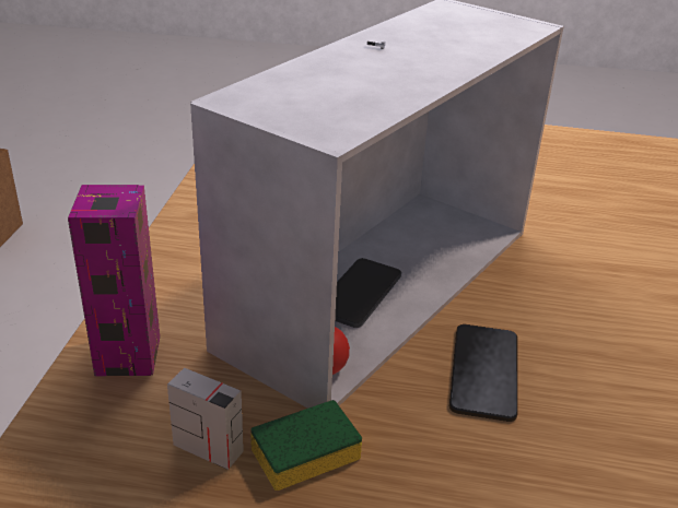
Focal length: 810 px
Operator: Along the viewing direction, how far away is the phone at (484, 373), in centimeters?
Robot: 95.8
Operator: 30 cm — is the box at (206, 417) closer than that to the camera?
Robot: No.
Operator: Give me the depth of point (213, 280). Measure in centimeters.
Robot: 91.1
